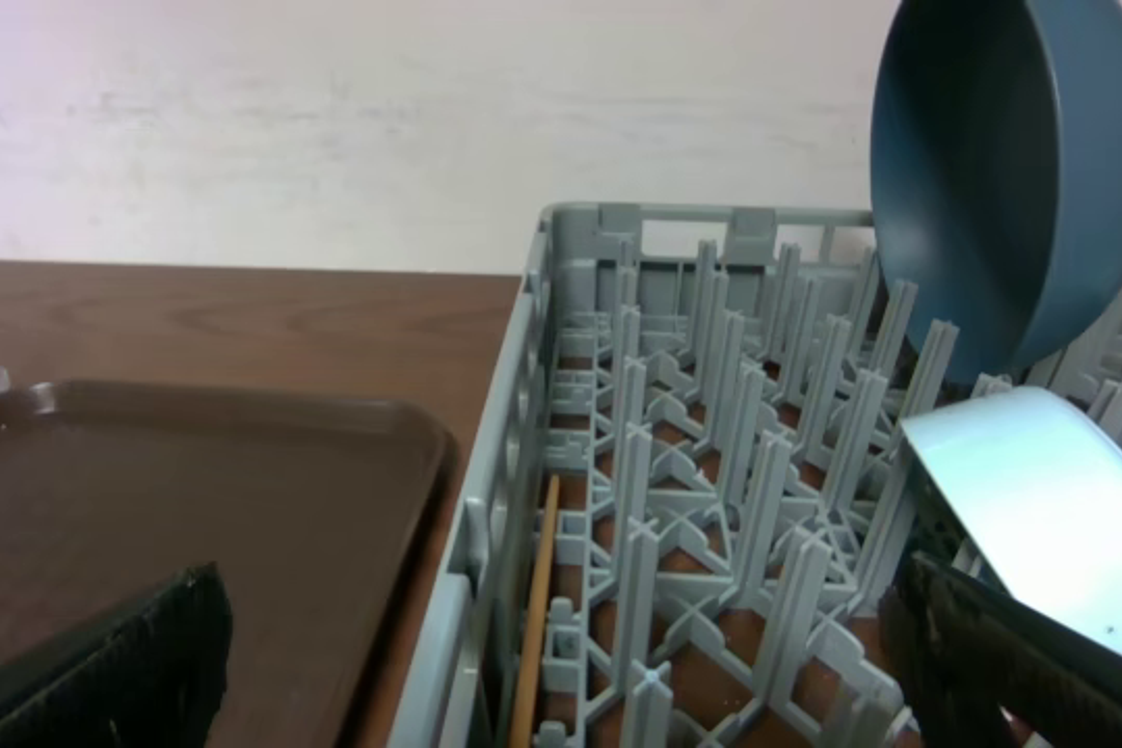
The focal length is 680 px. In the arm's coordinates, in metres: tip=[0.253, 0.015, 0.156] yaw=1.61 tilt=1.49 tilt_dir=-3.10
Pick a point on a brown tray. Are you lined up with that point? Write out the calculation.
Brown tray: pixel (88, 485)
Going straight down, the gripper lands: below the image
Gap right in the image ≈ -0.253 m
Gap up in the image ≈ 0.222 m
Image right, in the arm's axes = (cos(yaw), sin(yaw)) = (cos(1.61), sin(1.61)) = (-0.039, 0.999)
Image up, in the arm's axes = (-sin(yaw), cos(yaw)) = (-0.999, -0.039)
Move = gap right × image right + gap up × image up = -0.253 × (-0.039, 0.999) + 0.222 × (-0.999, -0.039) = (-0.212, -0.261) m
Goal = tip + move = (0.253, 0.015) + (-0.212, -0.261) = (0.041, -0.246) m
Length of the move = √((-0.212)² + (-0.261)²) = 0.336 m
Lined up (within 0.02 m)? 0.336 ≥ 0.02, so no
